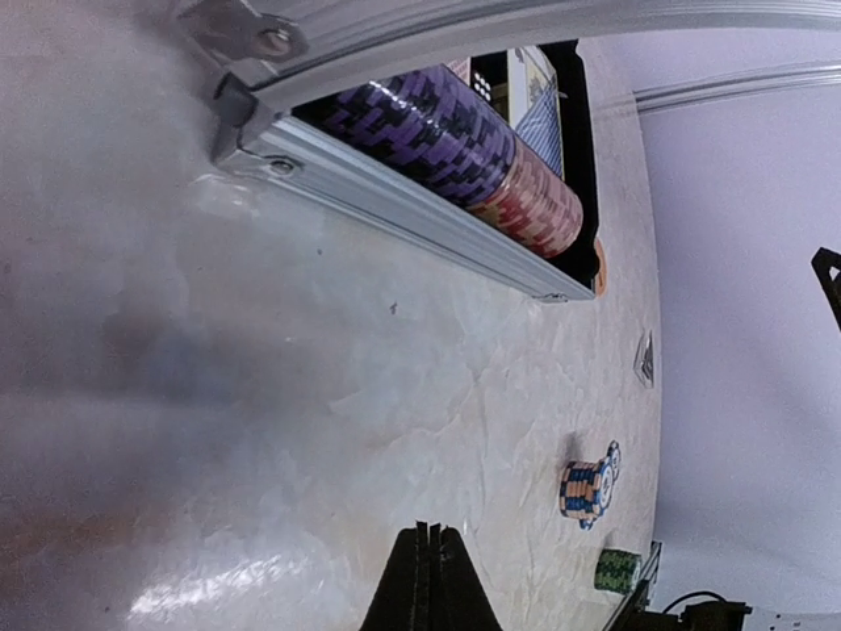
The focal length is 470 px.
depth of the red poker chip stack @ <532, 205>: 172 millimeters
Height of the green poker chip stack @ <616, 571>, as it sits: 34 millimeters
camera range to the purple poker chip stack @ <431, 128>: 124 millimeters
